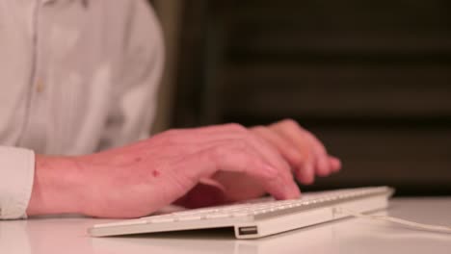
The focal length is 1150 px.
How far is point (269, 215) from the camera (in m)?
0.968
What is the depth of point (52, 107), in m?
1.393
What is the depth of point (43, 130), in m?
1.377
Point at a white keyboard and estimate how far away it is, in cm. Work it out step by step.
Location: (256, 213)
Endpoints: (92, 233), (392, 192)
Span in pixels = √((392 − 92)² + (233 − 192)²) = 303 px
Actual span ≈ 26.0 cm
Distance from the camera = focal length × actual span / span in pixels = 1150 × 26.0 / 303 = 98.7 cm
